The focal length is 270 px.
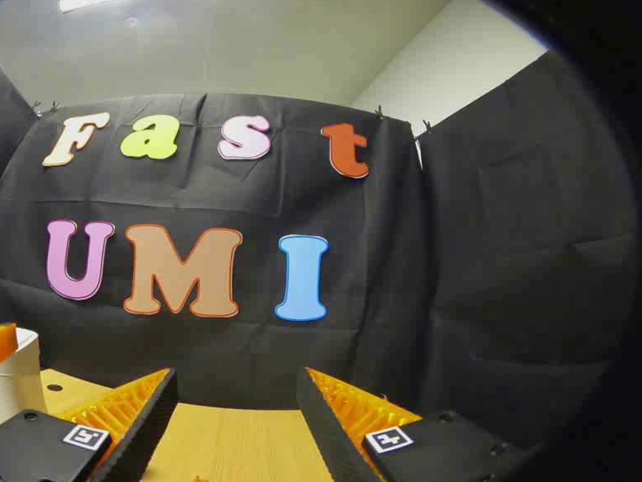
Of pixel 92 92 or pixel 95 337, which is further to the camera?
pixel 92 92

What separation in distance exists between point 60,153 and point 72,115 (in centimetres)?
34.7

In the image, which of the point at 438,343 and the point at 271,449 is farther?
the point at 438,343

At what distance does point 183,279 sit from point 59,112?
4.553 ft

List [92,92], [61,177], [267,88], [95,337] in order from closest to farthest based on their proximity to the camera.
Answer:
1. [95,337]
2. [61,177]
3. [92,92]
4. [267,88]

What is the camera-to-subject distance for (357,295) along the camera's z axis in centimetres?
88.5

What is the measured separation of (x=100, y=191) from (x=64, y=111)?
85.3 cm

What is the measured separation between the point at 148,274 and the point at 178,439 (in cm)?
55.5

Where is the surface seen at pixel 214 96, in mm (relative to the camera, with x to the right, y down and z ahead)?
(-425, -789, 1054)

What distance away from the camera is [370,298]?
898 millimetres

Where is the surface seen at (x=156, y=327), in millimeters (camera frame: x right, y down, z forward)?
(-474, 288, 659)

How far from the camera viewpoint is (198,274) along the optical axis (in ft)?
2.430

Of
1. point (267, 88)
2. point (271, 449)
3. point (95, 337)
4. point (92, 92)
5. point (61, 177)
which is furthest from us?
point (267, 88)

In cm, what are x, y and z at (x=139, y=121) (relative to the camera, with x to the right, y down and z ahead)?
(-71.4, -62.8, 89.0)

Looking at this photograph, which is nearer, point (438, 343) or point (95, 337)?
point (95, 337)

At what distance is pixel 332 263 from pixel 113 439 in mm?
854

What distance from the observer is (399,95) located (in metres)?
1.551

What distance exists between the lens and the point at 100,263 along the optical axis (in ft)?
2.127

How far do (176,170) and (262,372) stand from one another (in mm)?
834

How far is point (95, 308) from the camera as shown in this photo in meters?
0.602

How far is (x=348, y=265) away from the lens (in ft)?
2.990

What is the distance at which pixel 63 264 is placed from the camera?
0.592m

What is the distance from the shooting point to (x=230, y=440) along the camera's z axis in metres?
0.476
